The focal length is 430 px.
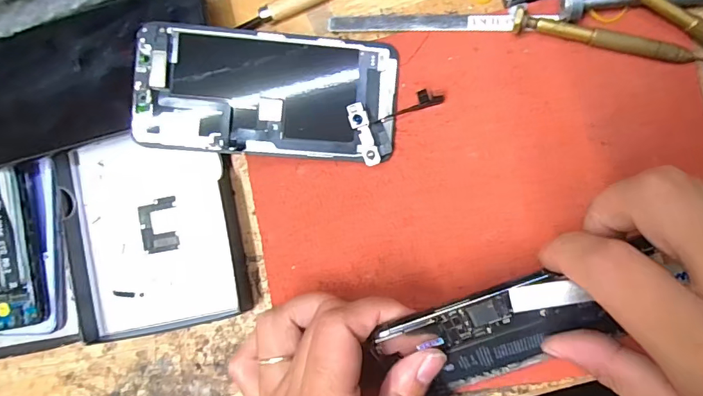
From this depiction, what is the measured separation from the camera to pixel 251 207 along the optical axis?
27.1 centimetres

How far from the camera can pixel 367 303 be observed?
0.663 ft

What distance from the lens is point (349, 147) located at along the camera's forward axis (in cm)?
24.3

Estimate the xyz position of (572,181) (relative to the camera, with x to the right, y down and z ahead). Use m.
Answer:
(0.121, -0.009, 0.223)

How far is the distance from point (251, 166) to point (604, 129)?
7.94 inches

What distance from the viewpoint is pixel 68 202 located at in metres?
0.287

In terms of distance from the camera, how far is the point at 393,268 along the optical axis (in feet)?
0.812

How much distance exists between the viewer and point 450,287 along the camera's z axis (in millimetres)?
241

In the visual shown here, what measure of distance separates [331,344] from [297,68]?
0.147 meters

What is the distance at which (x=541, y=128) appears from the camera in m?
0.225

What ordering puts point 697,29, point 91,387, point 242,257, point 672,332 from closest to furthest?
1. point 672,332
2. point 697,29
3. point 242,257
4. point 91,387

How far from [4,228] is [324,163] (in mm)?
195

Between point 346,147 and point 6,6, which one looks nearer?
point 346,147

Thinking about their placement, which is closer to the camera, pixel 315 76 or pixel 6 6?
pixel 315 76

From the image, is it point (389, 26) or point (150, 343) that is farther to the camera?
point (150, 343)

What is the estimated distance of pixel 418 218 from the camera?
0.801 ft

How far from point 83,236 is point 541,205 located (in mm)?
274

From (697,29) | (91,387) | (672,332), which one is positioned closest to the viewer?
(672,332)

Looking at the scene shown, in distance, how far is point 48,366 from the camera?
30.5 centimetres

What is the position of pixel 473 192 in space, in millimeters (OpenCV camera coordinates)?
(69, -3, 235)

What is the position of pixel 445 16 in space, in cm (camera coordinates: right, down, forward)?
(5.4, -10.3, 23.5)

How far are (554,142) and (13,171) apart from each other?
0.320m

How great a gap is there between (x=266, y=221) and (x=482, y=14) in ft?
0.571
